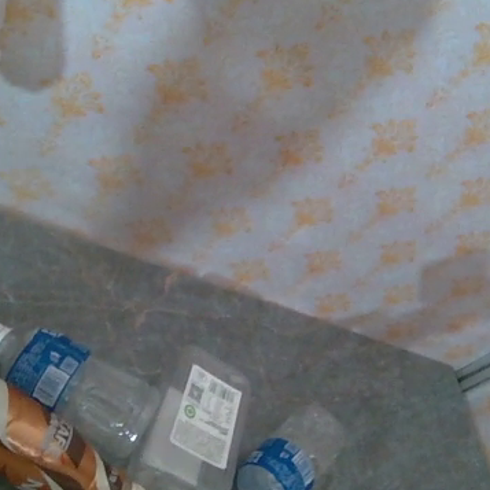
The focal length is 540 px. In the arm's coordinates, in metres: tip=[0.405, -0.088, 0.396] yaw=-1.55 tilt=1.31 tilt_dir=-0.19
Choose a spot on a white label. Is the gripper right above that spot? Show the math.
White label: at (205, 420)
Spot straight below the gripper: below the picture
Gap right in the picture ≈ 0.199 m
Gap up in the picture ≈ 0.197 m
Picture right, in the arm's axes = (cos(yaw), sin(yaw)) = (cos(-1.55), sin(-1.55)) = (0.021, -1.000)
Picture up, in the arm's axes = (-sin(yaw), cos(yaw)) = (1.000, 0.021)
Move = gap right * picture right + gap up * picture up = 0.199 * (0.021, -1.000) + 0.197 * (1.000, 0.021) = (0.201, -0.195) m
Goal = tip + move = (0.405, -0.088) + (0.201, -0.195) = (0.606, -0.283) m
Length of the move = sqrt(0.201^2 + (-0.195)^2) = 0.280 m
Lined up (within 0.02 m)? 0.280 >= 0.02, so no
